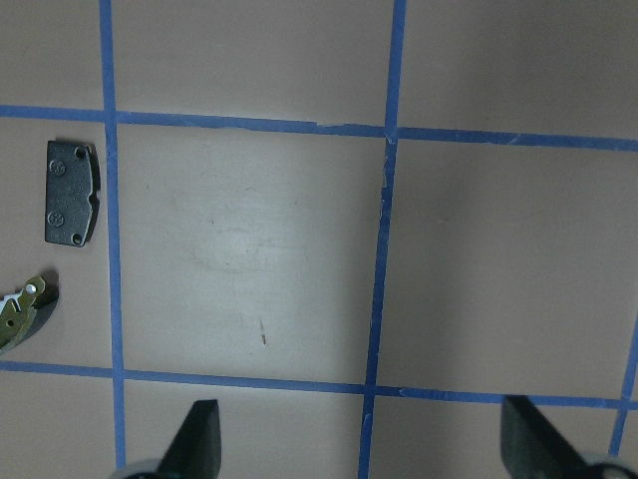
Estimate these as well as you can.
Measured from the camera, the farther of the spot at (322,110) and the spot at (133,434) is the spot at (133,434).
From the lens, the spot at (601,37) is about 14.6 inches away.
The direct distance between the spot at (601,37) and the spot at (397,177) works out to 7.7 inches.
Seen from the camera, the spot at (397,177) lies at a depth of 15.7 inches.
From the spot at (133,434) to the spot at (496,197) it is 16.2 inches.
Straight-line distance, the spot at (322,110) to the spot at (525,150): 6.9 inches.
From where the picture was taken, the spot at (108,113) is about 15.4 inches away.
